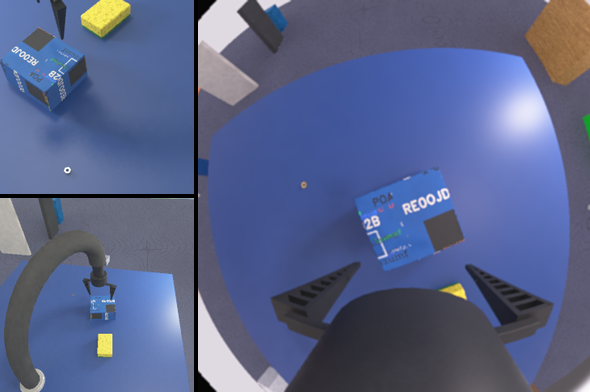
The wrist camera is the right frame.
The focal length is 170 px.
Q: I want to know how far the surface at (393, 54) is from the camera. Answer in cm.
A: 29.6 cm.
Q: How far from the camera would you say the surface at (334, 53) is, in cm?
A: 121.6 cm.
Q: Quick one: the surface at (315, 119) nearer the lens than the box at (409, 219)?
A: No.
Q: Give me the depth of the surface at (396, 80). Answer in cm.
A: 29.3 cm.
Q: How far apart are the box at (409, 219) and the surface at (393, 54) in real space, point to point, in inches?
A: 14.0 in.
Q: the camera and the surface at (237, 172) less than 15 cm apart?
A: No.
